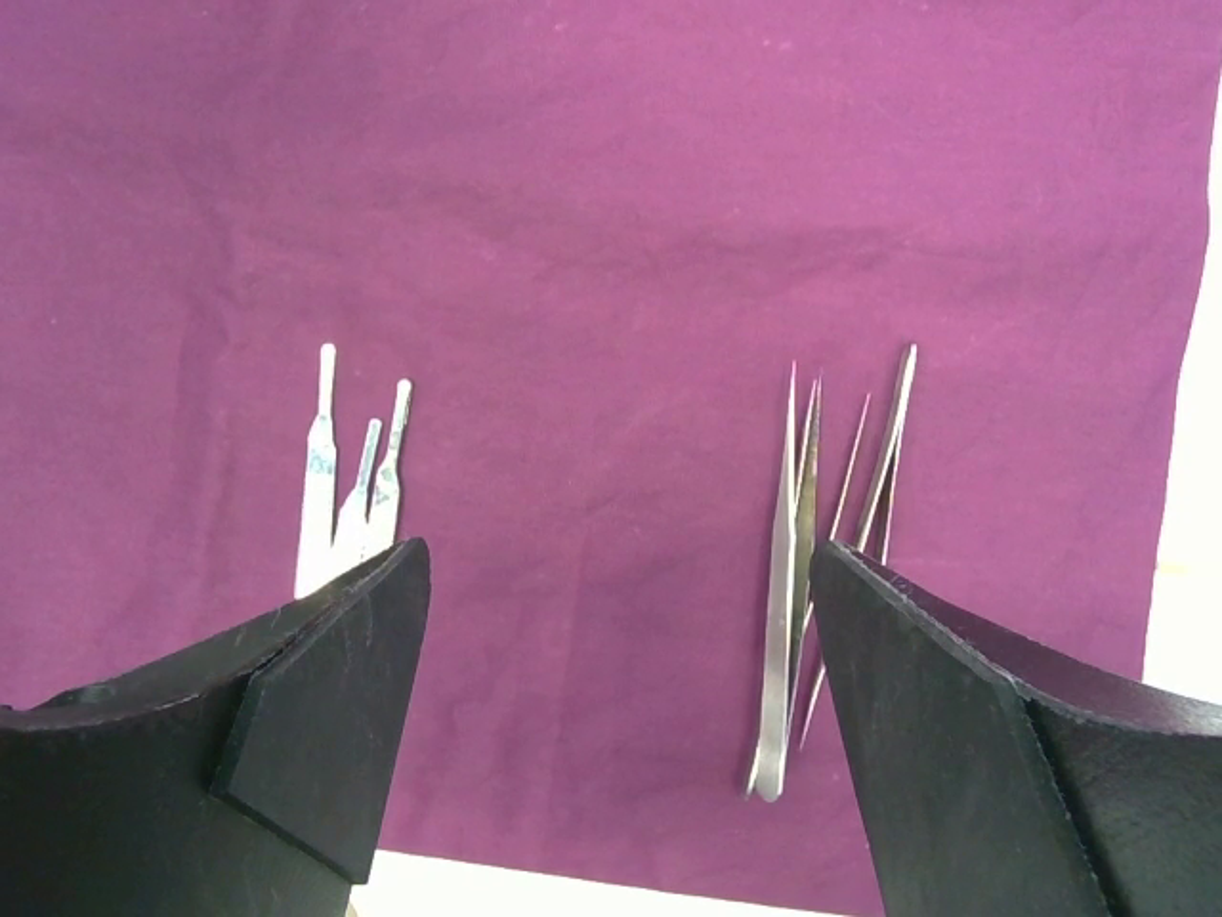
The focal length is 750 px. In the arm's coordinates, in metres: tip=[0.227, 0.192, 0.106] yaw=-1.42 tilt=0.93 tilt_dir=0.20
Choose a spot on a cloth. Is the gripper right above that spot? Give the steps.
Cloth: pixel (583, 218)
Where the gripper would land: (640, 540)
Error right in the image: about -0.018 m
Error up in the image: about 0.102 m
Image right, in the arm's axes = (cos(yaw), sin(yaw)) = (cos(-1.42), sin(-1.42)) = (0.150, -0.989)
Image up, in the arm's axes = (-sin(yaw), cos(yaw)) = (0.989, 0.150)
Move = error right * image right + error up * image up = -0.018 * (0.150, -0.989) + 0.102 * (0.989, 0.150) = (0.098, 0.033) m
Target = tip + move = (0.227, 0.192) + (0.098, 0.033) = (0.325, 0.225) m
Length of the move = sqrt(0.098^2 + 0.033^2) = 0.103 m
Lined up (within 0.02 m)? 0.103 >= 0.02, so no
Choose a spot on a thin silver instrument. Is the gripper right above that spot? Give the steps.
Thin silver instrument: pixel (319, 444)
Where the gripper would land: (640, 540)
Error right in the image: about -0.104 m
Error up in the image: about 0.030 m
Image right, in the arm's axes = (cos(yaw), sin(yaw)) = (cos(-1.42), sin(-1.42)) = (0.150, -0.989)
Image up, in the arm's axes = (-sin(yaw), cos(yaw)) = (0.989, 0.150)
Move = error right * image right + error up * image up = -0.104 * (0.150, -0.989) + 0.030 * (0.989, 0.150) = (0.014, 0.107) m
Target = tip + move = (0.227, 0.192) + (0.014, 0.107) = (0.241, 0.299) m
Length of the move = sqrt(0.014^2 + 0.107^2) = 0.108 m
Lined up (within 0.02 m)? 0.108 >= 0.02, so no
